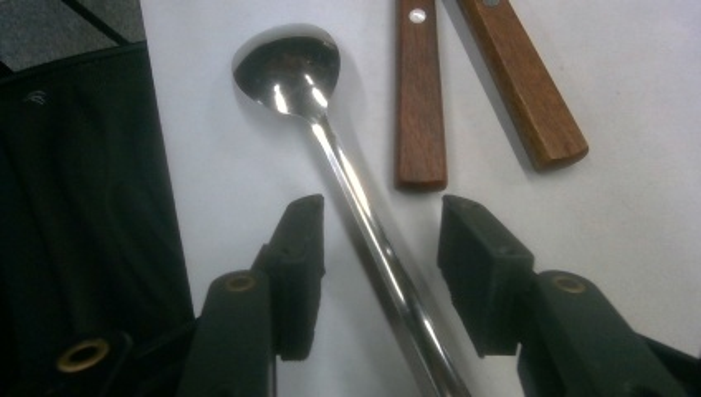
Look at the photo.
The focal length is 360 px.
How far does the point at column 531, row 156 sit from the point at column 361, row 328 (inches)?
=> 3in.
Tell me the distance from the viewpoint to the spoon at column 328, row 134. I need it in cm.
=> 13cm.
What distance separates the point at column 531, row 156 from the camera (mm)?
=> 114mm.
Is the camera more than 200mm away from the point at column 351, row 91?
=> No.
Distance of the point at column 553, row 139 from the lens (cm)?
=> 11cm.
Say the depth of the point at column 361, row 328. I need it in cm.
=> 11cm.
